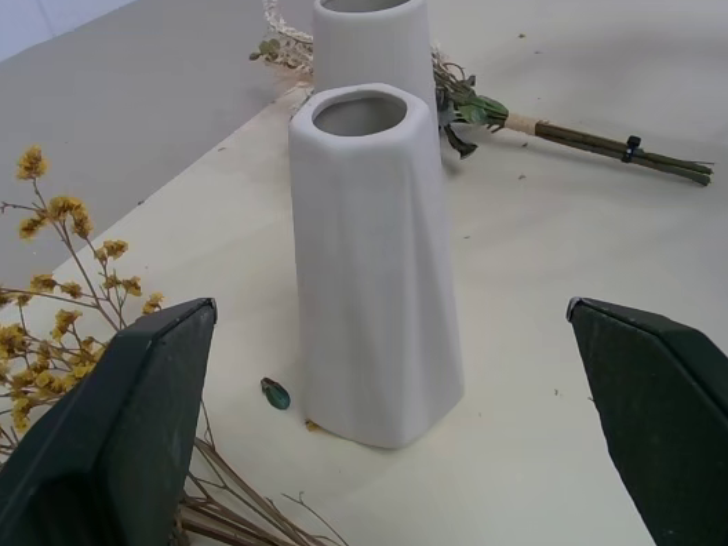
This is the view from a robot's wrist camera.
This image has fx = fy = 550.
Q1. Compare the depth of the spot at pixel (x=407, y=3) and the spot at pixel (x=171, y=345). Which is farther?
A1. The spot at pixel (x=407, y=3).

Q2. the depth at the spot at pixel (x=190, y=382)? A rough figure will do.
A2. 88 millimeters.

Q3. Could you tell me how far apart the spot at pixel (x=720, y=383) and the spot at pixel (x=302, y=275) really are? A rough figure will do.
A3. 145 millimeters.

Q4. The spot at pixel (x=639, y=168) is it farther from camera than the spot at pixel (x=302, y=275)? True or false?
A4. True.

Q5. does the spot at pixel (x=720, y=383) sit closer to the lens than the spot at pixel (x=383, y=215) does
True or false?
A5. True.

